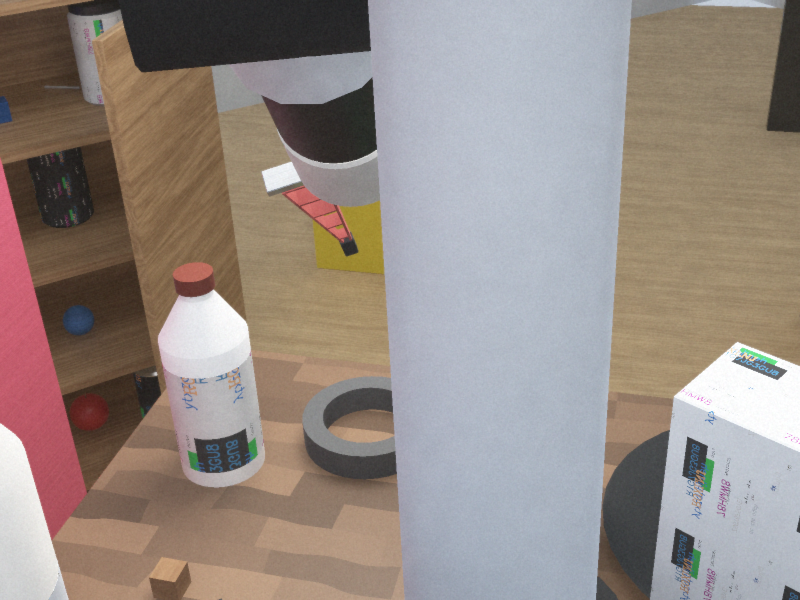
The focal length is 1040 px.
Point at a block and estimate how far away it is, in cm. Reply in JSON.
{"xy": [170, 579], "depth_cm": 73.4}
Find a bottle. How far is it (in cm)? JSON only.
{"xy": [210, 383], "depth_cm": 79.4}
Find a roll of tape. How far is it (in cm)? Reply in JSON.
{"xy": [342, 450], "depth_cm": 84.2}
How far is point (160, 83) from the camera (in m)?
1.34
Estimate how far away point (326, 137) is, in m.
0.49
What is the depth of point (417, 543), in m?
0.40
